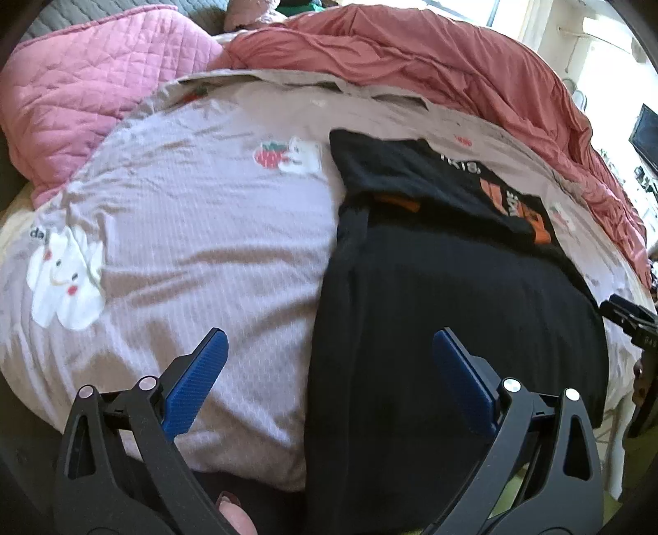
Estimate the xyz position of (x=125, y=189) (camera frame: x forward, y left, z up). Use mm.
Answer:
(212, 234, 85)

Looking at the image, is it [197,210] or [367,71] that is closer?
[197,210]

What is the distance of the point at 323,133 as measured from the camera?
0.352 meters

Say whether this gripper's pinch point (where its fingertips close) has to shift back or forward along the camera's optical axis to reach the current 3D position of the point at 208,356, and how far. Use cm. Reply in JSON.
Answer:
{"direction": "back", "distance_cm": 3.9}

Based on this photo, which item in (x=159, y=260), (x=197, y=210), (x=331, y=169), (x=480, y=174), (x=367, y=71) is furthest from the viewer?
(x=367, y=71)

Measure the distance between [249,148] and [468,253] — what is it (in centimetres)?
29.0

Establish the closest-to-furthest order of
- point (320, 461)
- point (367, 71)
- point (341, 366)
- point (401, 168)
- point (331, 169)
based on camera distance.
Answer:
1. point (320, 461)
2. point (341, 366)
3. point (401, 168)
4. point (331, 169)
5. point (367, 71)

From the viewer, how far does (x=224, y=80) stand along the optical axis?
1.288 ft

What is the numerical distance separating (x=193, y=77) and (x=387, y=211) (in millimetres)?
477

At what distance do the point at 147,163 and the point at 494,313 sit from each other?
42.1 cm

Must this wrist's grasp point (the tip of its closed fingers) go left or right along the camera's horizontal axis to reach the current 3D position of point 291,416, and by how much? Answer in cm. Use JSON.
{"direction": "left", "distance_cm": 2.0}

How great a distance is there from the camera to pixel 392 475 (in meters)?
0.104

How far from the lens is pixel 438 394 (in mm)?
137

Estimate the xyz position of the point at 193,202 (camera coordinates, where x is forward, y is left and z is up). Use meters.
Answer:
(0.221, 0.134, 0.059)

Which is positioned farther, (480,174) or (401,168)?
(480,174)

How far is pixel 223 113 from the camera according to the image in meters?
0.348

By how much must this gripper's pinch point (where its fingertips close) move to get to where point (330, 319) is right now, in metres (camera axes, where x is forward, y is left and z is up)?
(0.022, -0.001, 0.000)

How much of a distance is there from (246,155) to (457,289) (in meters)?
0.281

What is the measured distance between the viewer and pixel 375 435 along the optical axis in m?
0.119

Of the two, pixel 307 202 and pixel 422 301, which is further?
pixel 307 202

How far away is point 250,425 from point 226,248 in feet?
0.417

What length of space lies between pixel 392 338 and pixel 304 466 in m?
0.098

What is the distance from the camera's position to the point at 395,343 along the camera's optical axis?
15.4 cm

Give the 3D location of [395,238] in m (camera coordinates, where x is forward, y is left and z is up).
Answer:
(0.213, -0.057, 0.021)

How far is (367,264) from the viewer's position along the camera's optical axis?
187mm

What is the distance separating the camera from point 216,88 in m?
0.397

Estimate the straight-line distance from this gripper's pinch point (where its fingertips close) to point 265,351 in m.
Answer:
0.042
